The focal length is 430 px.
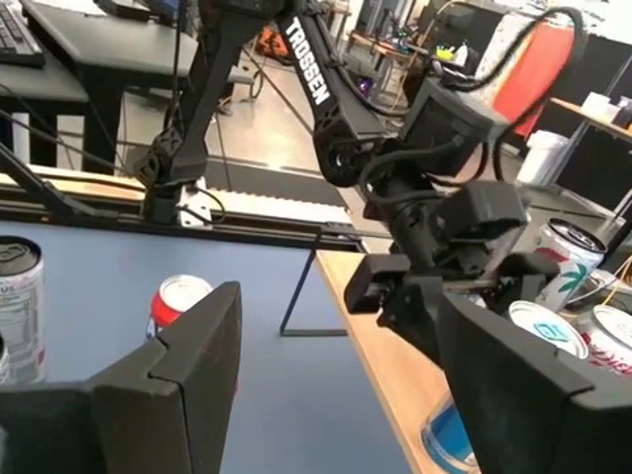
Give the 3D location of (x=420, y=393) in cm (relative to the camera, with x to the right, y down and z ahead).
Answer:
(9.2, 13.8, 37.7)

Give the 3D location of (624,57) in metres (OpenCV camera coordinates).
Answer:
(3.006, -1.750, 4.183)

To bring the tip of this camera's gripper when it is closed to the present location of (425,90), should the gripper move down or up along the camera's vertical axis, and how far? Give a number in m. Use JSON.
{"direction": "up", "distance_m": 0.145}

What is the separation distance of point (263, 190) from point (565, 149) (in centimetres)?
349.2

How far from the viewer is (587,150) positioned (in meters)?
4.42

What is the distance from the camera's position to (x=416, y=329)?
1.052 feet

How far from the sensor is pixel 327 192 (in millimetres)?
3006

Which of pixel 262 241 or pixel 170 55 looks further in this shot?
pixel 170 55

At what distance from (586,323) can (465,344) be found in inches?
12.31

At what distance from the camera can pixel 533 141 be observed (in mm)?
4579

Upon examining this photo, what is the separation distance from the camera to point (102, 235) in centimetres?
64.8

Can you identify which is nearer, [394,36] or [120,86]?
[120,86]

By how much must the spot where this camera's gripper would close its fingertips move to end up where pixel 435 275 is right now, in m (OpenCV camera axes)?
(0.086, 0.012, 0.234)

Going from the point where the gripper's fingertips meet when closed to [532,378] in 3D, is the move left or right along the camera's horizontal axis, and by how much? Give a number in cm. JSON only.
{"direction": "right", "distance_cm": 2.7}

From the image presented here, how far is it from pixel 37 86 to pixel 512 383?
1.02 metres

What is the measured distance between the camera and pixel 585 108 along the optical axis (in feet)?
14.06

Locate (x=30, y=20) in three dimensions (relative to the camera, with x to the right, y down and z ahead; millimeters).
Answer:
(-719, -546, 1061)

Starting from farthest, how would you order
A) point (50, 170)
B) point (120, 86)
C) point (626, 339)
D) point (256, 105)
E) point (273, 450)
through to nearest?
point (256, 105)
point (120, 86)
point (50, 170)
point (273, 450)
point (626, 339)

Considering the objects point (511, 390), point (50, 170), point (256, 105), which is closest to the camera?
point (511, 390)

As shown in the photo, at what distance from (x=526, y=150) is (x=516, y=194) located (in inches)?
204.83

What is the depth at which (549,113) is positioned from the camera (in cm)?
469.3

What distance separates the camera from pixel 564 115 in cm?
458.0

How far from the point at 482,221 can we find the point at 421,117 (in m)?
0.11

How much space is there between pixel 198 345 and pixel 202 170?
2.130 ft

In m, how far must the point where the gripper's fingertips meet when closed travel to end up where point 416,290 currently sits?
0.21

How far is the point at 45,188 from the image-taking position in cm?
60.2
